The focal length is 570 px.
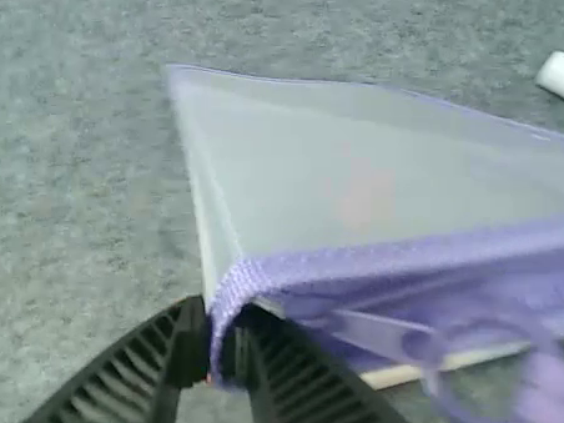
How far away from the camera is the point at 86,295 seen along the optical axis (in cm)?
20.9

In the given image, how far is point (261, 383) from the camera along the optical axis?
0.10 m

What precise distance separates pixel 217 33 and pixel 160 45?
2.6 centimetres

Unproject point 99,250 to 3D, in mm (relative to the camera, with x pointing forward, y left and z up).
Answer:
(214, 71, -15)

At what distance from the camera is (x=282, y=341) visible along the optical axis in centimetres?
11.2

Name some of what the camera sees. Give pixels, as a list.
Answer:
- translucent pouch (377, 187)

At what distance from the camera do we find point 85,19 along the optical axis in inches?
9.53

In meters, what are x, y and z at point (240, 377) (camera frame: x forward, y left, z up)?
(0.116, 0.009, -0.034)

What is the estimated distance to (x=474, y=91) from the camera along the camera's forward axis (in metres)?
0.26

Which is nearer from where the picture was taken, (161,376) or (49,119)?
(161,376)

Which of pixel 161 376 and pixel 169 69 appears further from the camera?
pixel 169 69

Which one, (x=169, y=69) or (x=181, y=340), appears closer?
(x=181, y=340)

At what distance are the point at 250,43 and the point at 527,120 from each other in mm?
126

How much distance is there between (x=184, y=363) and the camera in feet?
0.38

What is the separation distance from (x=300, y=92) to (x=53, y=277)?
0.418 feet

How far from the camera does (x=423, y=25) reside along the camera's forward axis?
26.5cm

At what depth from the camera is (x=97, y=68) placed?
23.7cm
